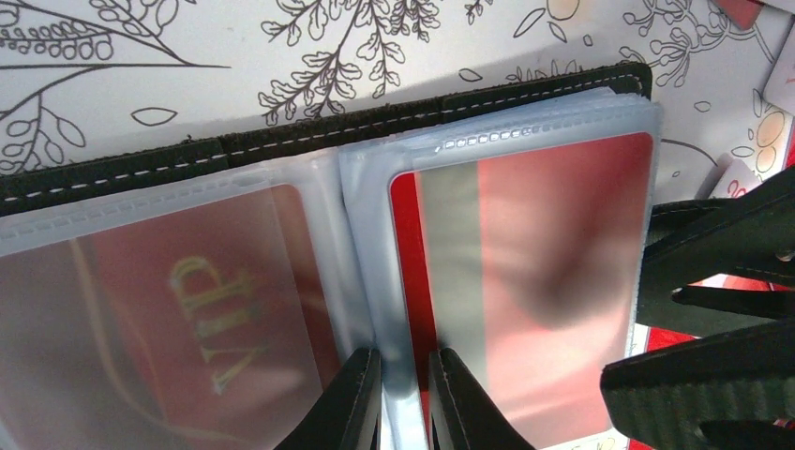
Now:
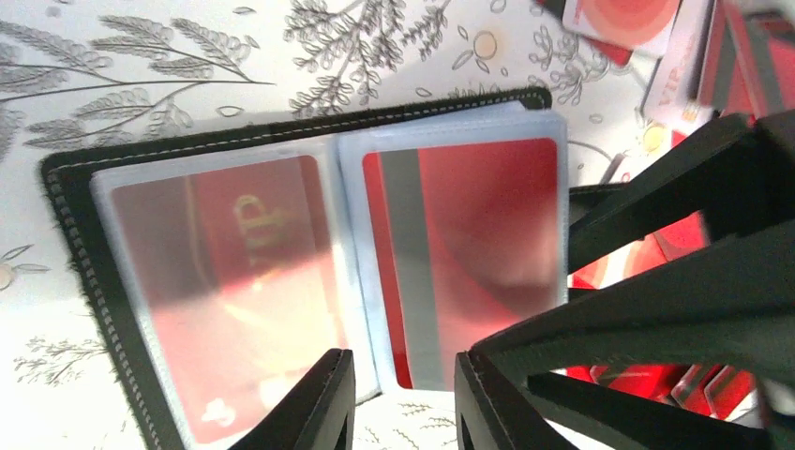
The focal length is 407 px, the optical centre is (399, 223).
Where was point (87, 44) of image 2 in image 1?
out of view
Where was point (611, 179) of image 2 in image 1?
[714, 190]
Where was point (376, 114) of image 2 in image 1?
[399, 113]
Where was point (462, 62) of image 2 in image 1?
[528, 26]
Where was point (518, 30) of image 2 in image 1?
out of view
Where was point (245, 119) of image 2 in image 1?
[181, 130]
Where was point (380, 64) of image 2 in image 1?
[403, 30]
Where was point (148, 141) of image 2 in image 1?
[4, 174]
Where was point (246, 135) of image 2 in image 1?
[181, 158]
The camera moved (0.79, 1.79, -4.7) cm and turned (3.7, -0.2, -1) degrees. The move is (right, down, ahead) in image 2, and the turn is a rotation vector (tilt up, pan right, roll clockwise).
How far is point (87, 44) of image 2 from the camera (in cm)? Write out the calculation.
In image 1: out of view, so can't triangulate
Depth ≈ 10.1 cm
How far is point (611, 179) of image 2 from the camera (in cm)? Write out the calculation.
In image 1: (714, 190)
Lens distortion: small
With the camera's turn undone = (714, 190) rotated by (-3.7, 0.2, 1) degrees = (716, 222)
Parallax in x = 716 - 611 = 105 px
Pixels from centre = 716 - 399 = 317 px
Depth = (focal length * move right - pixels from centre * move ahead) / parallax = (407 * 0.79 - 317 * (-4.7)) / 105 = (321.53 - (-1489.9)) / 105 = 1811.43 / 105 = 17.3 cm
